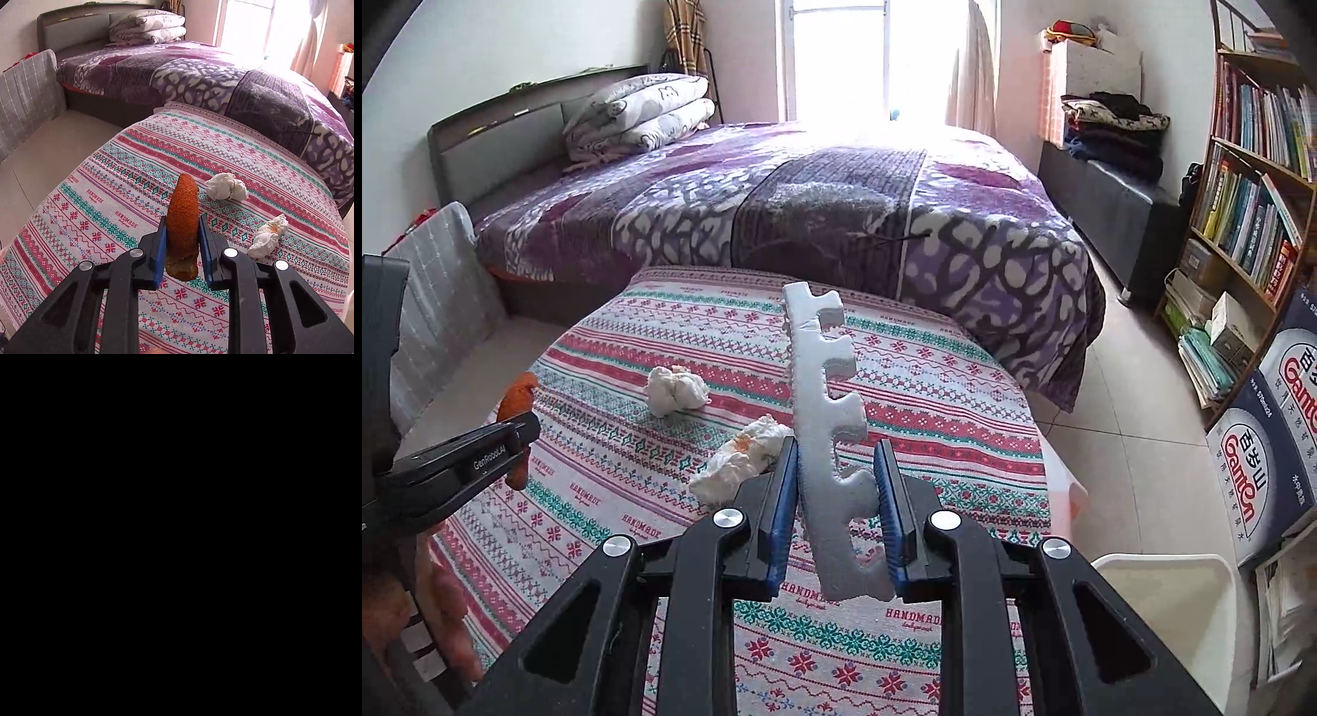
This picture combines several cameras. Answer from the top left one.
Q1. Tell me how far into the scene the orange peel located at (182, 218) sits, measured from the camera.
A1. About 103 millimeters

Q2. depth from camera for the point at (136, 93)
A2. About 572 millimeters

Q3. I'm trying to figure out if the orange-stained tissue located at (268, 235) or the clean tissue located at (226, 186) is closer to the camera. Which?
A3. The orange-stained tissue

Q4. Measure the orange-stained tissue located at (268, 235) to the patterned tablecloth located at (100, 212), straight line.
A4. About 252 millimeters

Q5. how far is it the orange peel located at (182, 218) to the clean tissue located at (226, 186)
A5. About 161 millimeters

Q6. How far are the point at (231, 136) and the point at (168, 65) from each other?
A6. About 386 millimeters

